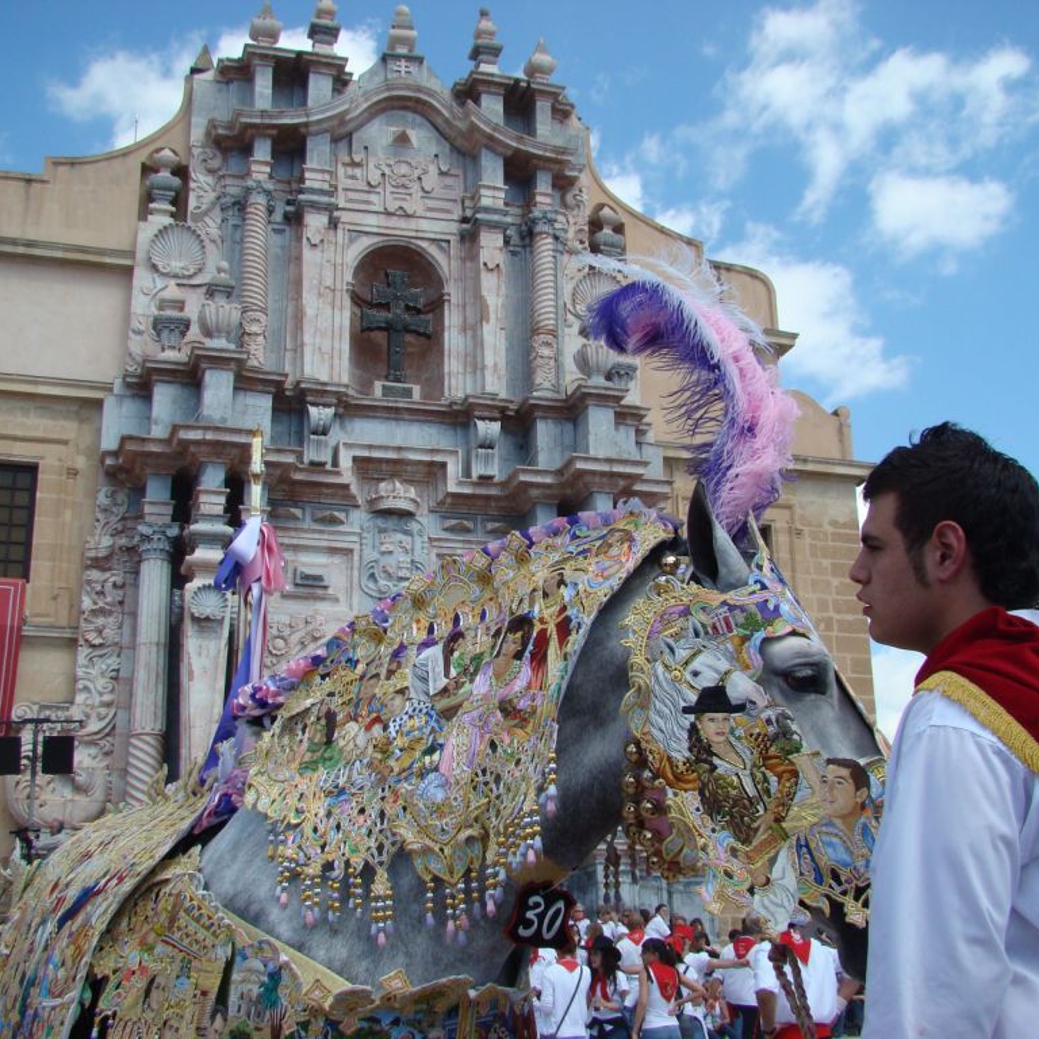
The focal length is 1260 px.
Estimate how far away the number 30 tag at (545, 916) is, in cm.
285.4
